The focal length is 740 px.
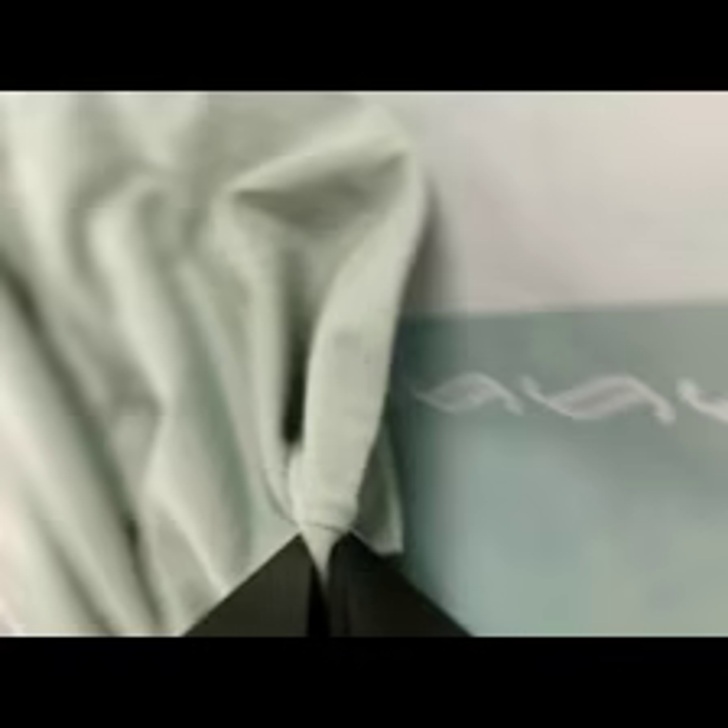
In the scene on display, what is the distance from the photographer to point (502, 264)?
173 mm

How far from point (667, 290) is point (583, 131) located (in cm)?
3.6

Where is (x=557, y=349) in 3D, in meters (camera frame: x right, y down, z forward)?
(0.055, -0.013, 0.171)

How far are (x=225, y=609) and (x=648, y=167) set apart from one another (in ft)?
0.385

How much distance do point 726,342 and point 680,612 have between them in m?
0.062

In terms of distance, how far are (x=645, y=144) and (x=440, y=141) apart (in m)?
0.047

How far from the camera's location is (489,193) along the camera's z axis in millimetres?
170

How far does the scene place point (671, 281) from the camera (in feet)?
0.486

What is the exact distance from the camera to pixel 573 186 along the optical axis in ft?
0.509

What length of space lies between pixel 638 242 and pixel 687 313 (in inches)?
0.68

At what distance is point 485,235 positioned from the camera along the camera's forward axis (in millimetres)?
174

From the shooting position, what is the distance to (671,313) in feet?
0.494

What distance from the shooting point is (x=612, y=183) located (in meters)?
0.150

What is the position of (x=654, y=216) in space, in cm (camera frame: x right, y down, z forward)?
(6.6, -3.7, 14.6)

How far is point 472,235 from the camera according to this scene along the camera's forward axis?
17.6 cm

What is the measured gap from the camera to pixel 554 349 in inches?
6.74

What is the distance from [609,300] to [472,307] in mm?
34

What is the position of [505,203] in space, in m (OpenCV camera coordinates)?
(0.043, -0.045, 0.168)
